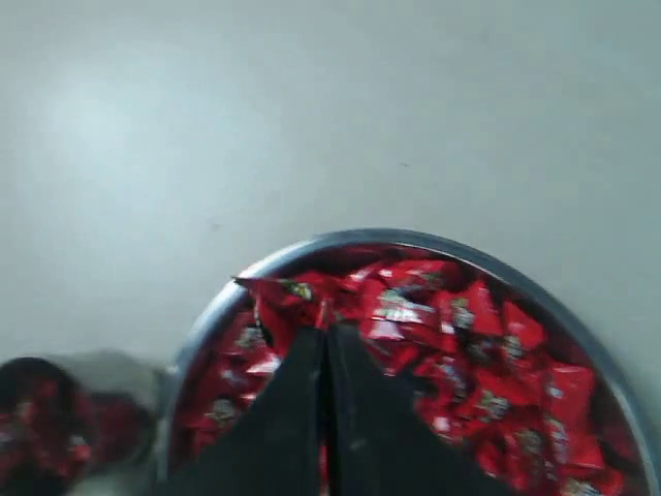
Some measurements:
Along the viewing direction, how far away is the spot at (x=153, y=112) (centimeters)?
34.2 cm
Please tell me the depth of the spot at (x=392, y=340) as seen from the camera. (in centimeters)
26.0 cm
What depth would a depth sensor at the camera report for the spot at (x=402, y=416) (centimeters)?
7.9 cm
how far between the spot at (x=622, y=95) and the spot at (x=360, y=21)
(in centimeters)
16.2 cm
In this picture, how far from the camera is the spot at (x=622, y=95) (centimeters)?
29.3 cm
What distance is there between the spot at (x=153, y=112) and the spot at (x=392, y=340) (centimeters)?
21.7 cm
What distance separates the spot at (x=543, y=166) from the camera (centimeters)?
29.1 cm
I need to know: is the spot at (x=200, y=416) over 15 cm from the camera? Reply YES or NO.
YES
